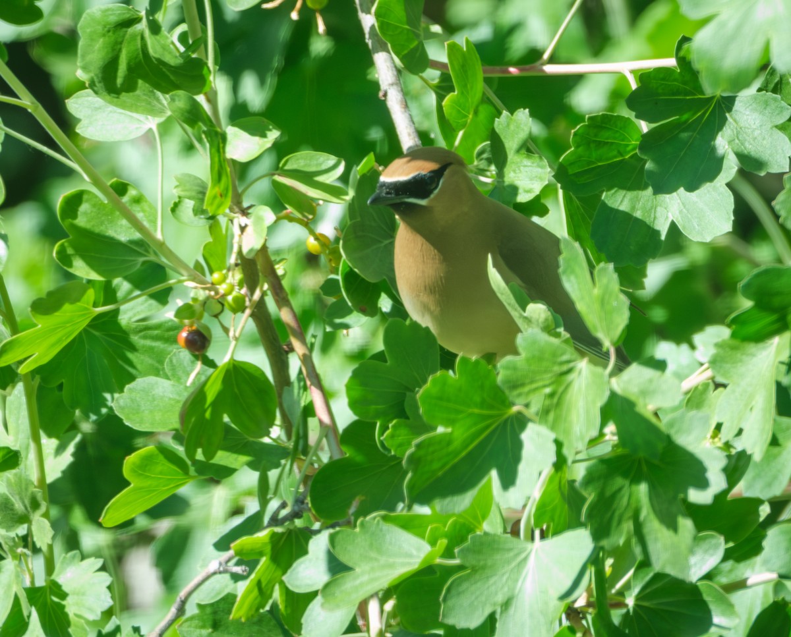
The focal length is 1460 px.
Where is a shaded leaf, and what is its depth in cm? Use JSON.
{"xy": [147, 483], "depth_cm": 56.0}
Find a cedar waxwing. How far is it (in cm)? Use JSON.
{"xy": [464, 252], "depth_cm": 66.0}
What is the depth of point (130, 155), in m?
0.841
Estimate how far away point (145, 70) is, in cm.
53.9
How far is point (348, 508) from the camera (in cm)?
52.3
